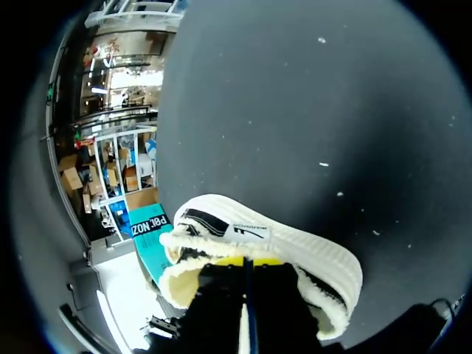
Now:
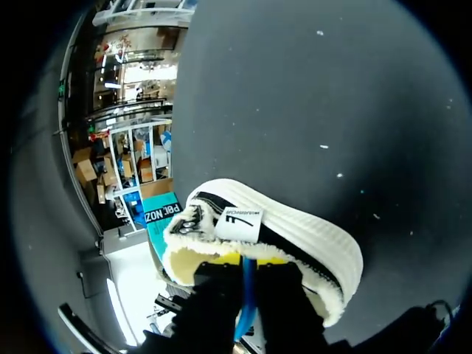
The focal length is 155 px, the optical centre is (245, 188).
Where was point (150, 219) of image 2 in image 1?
[137, 232]
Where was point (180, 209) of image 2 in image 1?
[167, 222]
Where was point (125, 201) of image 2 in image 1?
[111, 211]
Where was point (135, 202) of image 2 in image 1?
[121, 211]
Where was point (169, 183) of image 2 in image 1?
[155, 192]
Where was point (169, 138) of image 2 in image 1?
[154, 146]
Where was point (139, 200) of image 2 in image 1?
[124, 210]
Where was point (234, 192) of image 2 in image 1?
[225, 210]
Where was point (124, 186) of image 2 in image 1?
[109, 196]
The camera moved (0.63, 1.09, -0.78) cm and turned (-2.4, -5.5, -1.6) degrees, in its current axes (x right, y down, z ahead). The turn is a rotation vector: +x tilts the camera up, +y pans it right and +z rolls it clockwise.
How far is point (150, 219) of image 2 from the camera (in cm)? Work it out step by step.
Same point in image 1: (137, 232)
Lens distortion: too large to triangulate
Estimated depth ≈ 45.6 cm
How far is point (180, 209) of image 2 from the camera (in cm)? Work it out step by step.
Same point in image 1: (167, 222)
Lens distortion: too large to triangulate
Estimated depth ≈ 52.7 cm
